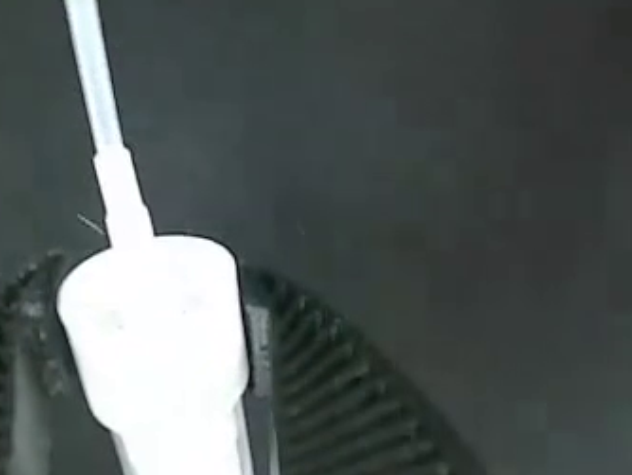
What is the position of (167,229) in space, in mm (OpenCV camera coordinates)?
(-31, -1, 176)

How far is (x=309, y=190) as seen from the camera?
18.2 cm

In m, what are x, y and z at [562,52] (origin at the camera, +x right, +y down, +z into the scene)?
(0.051, -0.039, 0.185)

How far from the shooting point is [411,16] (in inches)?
6.70

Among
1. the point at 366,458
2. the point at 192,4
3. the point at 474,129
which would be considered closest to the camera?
the point at 366,458

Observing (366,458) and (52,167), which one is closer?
(366,458)

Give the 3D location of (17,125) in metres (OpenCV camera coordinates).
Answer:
(-0.056, -0.021, 0.156)

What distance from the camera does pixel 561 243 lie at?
21.1 cm

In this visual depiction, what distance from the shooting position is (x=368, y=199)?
7.41 inches

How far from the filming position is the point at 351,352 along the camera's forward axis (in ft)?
0.378

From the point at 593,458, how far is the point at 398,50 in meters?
0.139

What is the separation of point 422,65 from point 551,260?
0.208ft

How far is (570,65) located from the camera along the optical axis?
187 millimetres

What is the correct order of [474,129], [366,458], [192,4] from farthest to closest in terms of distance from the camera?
[474,129]
[192,4]
[366,458]

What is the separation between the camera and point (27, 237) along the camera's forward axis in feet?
0.550

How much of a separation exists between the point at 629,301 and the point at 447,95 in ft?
0.266

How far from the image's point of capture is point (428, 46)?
0.573ft

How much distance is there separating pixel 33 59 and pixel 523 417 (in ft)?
0.512

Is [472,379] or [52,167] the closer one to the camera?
[52,167]

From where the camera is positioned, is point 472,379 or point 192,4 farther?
point 472,379

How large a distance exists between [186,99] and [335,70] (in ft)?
0.100

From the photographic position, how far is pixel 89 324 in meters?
0.119

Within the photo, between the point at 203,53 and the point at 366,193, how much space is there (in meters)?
0.049
